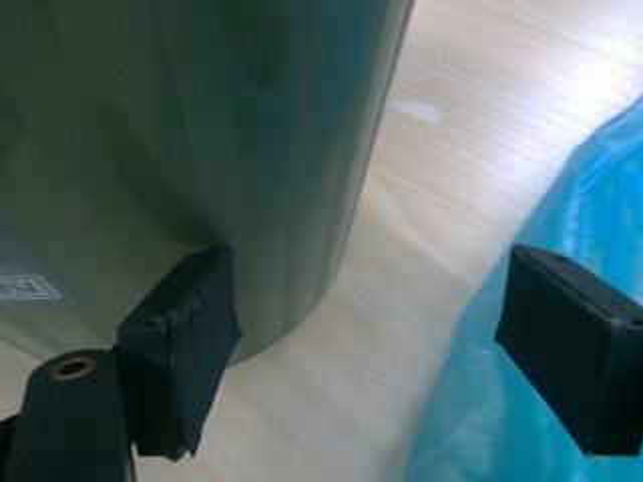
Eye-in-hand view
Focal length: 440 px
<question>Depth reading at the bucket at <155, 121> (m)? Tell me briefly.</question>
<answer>Around 0.078 metres.</answer>
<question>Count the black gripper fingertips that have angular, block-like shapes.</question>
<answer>Two</answer>
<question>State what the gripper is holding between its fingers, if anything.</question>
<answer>The gripper isn't holding anything between its fingers.</answer>
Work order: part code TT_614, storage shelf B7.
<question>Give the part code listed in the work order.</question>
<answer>The part code is TT_614.</answer>
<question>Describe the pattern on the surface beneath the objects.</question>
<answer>Light wood grain</answer>
